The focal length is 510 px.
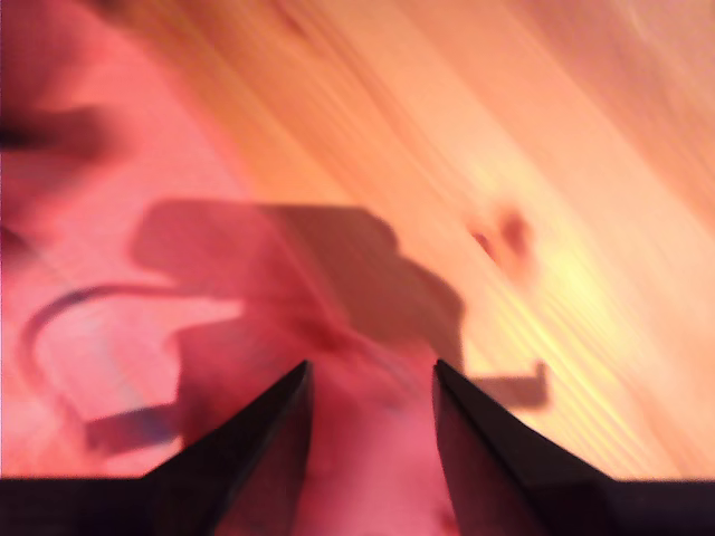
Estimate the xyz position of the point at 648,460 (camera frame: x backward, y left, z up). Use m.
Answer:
(-0.217, -0.121, -0.082)

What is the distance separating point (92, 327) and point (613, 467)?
221 millimetres

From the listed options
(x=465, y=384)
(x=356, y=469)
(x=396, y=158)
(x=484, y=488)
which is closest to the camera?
(x=484, y=488)

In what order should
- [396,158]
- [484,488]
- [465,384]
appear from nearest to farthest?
[484,488] < [465,384] < [396,158]

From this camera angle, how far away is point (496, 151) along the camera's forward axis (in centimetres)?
23.9

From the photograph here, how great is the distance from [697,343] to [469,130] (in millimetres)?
141

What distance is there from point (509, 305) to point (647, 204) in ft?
0.273

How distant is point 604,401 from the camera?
220 millimetres

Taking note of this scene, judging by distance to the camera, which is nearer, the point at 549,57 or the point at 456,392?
the point at 456,392

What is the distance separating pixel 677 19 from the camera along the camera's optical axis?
26.0 cm

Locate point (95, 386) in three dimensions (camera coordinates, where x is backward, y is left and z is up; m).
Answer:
(-0.198, 0.104, -0.046)

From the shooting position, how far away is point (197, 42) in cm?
23.8

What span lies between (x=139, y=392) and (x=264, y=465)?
129mm

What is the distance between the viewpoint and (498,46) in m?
0.249

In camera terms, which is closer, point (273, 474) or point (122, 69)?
point (273, 474)

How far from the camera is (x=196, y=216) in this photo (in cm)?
21.5

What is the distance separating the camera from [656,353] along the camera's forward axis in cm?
22.6

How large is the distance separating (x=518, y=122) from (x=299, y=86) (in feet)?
0.343

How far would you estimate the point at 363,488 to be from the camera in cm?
19.3

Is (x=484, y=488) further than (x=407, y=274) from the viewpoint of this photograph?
No

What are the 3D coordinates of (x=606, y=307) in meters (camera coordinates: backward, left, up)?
(-0.228, -0.108, -0.018)

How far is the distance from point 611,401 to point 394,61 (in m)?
0.183

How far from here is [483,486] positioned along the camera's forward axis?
0.303 feet
